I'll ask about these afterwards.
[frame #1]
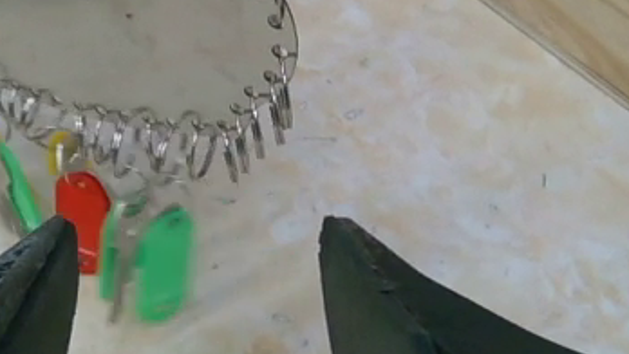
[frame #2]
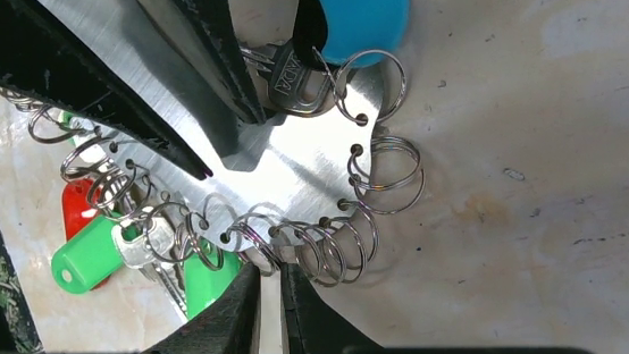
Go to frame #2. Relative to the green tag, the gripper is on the right.
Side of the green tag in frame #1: left.
